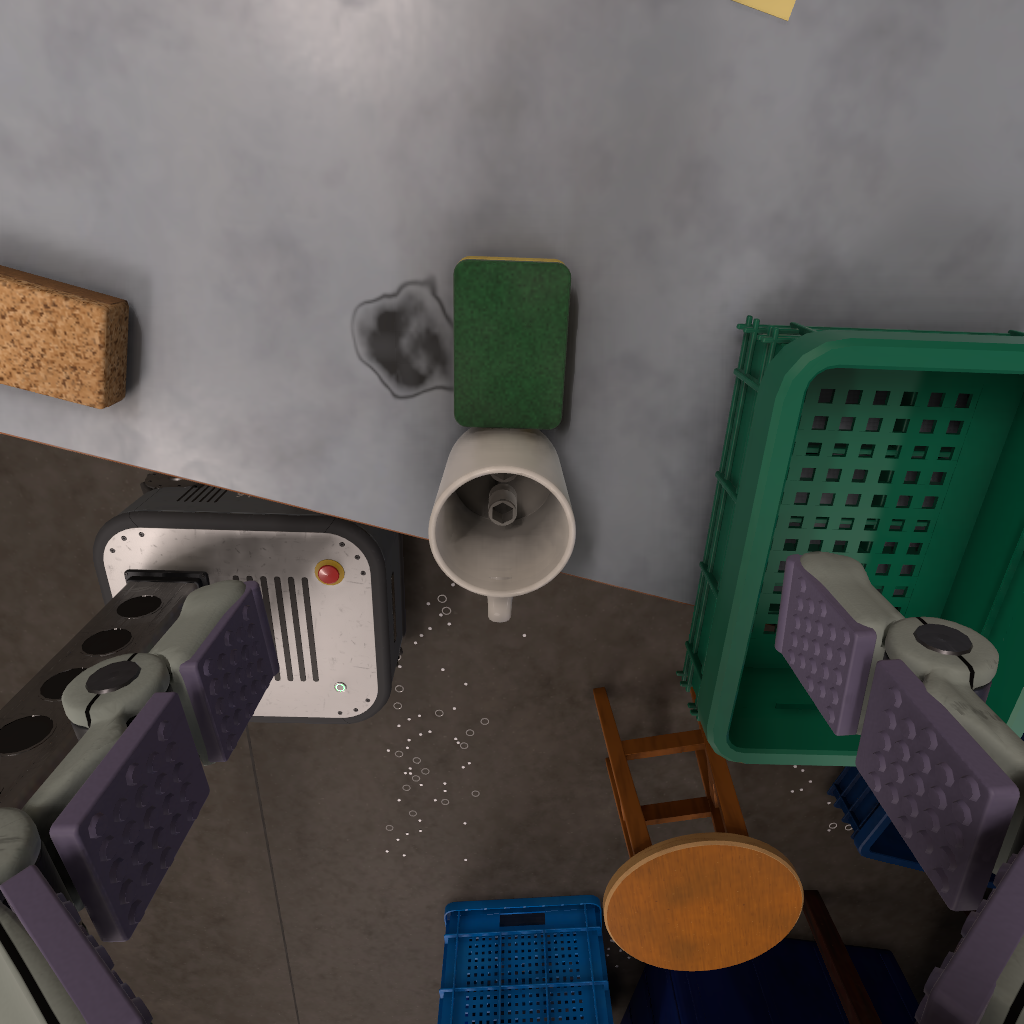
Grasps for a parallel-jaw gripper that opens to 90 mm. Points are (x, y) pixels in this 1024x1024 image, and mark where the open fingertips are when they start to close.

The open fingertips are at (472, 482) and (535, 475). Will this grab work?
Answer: No

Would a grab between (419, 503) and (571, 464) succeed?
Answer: Yes

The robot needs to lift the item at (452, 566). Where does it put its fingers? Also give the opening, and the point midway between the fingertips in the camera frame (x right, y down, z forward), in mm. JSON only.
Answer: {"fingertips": [[433, 462], [586, 498]], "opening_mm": 89, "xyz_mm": [0, -18, 374]}

